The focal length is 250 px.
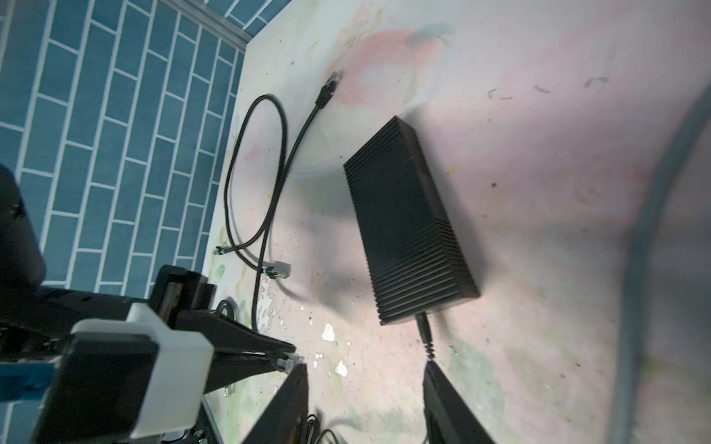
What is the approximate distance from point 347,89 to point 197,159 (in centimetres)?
50.2

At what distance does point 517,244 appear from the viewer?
6.03 inches

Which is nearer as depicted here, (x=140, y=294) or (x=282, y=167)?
(x=282, y=167)

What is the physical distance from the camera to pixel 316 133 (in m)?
0.329

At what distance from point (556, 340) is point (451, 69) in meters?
0.192

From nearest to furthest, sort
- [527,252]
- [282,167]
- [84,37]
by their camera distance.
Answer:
[527,252]
[282,167]
[84,37]

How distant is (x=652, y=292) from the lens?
0.372ft

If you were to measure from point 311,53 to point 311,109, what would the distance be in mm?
89

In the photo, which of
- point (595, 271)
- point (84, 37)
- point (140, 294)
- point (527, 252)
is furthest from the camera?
point (140, 294)

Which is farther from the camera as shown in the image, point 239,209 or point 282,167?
point 239,209

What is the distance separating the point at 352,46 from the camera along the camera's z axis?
0.983 ft

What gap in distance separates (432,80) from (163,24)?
65.2cm

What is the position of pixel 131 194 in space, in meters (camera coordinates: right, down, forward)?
(-0.496, -0.077, 0.537)

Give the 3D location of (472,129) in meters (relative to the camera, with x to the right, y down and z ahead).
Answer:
(0.081, -0.070, 0.183)

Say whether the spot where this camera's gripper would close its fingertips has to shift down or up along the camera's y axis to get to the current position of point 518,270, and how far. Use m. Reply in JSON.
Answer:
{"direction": "up", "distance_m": 0.029}

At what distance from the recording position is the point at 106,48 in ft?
1.587

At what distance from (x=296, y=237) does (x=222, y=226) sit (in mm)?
301

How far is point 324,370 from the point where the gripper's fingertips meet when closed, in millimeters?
184

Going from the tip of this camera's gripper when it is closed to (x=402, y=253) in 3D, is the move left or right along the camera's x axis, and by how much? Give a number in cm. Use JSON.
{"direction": "right", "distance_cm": 3.0}

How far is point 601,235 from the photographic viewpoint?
0.420 feet

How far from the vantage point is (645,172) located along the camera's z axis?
120mm

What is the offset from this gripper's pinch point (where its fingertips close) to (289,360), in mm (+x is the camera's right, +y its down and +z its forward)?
(-50, 34, 81)

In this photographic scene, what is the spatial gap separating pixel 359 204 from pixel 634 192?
0.164 m

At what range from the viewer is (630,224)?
0.121 m

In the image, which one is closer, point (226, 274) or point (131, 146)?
point (226, 274)

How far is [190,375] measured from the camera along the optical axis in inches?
3.28

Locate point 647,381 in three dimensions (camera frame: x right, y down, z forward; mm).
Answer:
(128, 62, 111)
